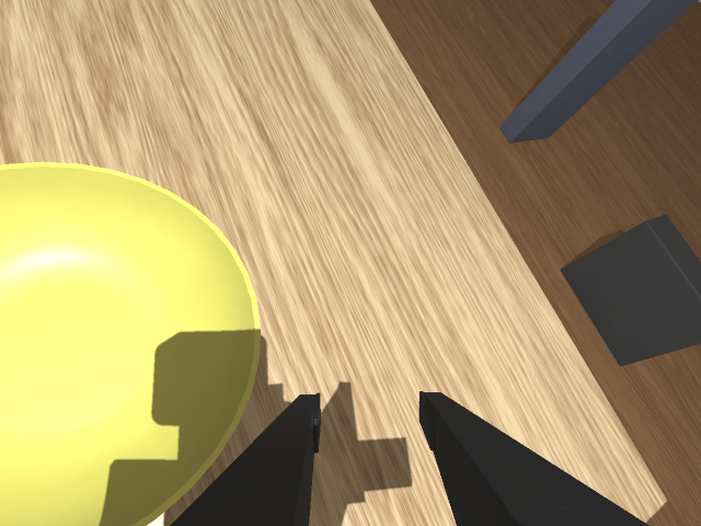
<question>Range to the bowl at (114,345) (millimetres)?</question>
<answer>It's roughly 236 millimetres from the lens.</answer>
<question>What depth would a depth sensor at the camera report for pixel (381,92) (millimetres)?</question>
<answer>Approximately 421 millimetres.</answer>
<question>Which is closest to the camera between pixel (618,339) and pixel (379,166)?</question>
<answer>Going with pixel (379,166).</answer>
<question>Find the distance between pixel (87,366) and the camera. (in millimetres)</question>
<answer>Its depth is about 227 millimetres.</answer>
